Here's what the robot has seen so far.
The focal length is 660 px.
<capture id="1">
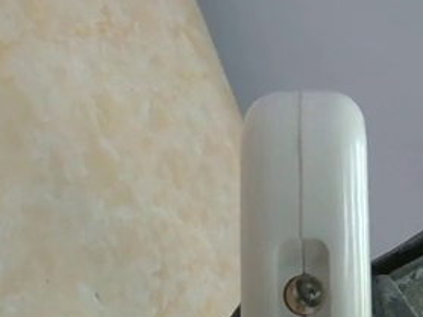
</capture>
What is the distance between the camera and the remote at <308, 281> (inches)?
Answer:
3.2 inches
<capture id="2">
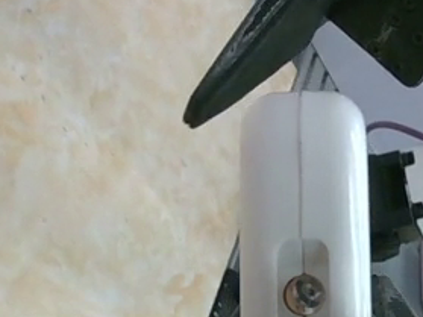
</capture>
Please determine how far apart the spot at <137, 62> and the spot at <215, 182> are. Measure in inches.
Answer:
4.8 inches
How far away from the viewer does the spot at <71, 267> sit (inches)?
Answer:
16.8 inches
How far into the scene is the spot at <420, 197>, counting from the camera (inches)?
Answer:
20.5 inches
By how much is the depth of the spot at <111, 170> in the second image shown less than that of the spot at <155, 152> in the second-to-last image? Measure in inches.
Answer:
5.3 inches
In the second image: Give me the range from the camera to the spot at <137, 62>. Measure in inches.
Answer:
21.5 inches
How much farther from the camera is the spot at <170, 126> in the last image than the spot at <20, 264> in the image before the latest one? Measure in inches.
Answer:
5.2 inches
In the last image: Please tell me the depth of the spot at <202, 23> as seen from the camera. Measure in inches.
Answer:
25.5 inches
